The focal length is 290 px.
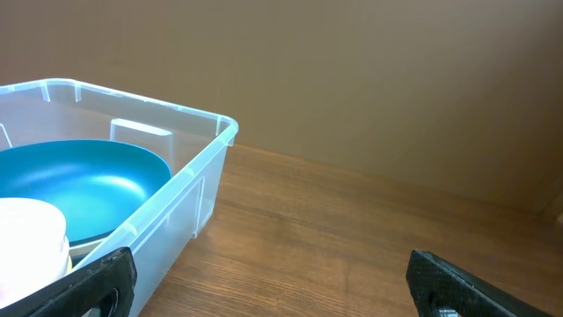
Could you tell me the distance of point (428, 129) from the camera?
1.869 feet

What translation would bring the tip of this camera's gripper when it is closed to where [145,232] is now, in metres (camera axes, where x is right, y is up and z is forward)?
(-0.086, -0.014, 0.089)

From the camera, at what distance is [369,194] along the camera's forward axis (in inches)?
21.88

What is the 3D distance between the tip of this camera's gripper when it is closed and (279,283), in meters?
0.251

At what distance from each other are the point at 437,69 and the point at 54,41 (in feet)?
2.575

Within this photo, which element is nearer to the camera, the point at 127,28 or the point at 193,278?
the point at 193,278

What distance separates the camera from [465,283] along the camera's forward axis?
0.226ft

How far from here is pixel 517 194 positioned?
59.9 cm

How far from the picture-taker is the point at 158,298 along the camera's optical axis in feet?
0.912

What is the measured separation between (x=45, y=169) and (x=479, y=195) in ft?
2.535

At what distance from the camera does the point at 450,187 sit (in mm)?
616

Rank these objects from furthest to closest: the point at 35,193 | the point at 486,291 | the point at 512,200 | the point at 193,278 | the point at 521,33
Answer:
the point at 512,200, the point at 521,33, the point at 35,193, the point at 193,278, the point at 486,291

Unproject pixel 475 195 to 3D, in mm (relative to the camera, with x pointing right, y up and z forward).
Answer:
(427, -82, 614)

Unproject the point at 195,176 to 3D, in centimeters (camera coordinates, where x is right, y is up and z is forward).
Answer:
(-7.3, -1.7, 25.2)

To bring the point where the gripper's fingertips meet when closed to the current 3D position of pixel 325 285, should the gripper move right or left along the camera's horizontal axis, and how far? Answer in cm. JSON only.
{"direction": "right", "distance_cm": 5.5}

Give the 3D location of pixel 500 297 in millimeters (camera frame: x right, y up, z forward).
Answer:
(49, -31, 62)

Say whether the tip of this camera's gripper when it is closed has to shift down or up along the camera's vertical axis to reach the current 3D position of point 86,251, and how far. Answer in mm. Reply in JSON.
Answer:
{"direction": "down", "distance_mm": 41}

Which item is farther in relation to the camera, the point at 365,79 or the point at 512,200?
the point at 512,200

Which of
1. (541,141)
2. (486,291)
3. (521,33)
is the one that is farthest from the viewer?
(541,141)

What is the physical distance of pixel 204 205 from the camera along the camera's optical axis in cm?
36.0

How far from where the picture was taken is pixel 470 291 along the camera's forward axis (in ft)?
0.219

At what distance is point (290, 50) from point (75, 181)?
411mm

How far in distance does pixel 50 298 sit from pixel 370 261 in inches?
15.05

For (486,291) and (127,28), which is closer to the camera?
(486,291)

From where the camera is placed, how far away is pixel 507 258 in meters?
0.449

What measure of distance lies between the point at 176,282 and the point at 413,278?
272 mm

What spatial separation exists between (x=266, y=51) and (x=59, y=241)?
0.477m
